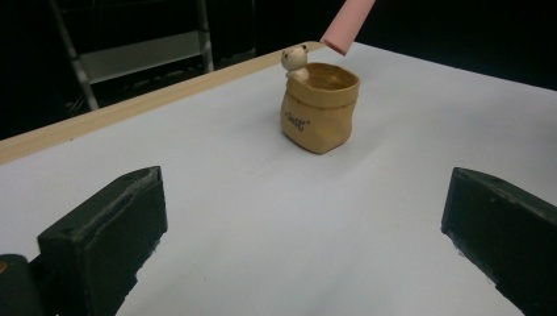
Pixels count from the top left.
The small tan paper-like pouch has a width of 7.6 cm.
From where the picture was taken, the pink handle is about 29.0 cm away.
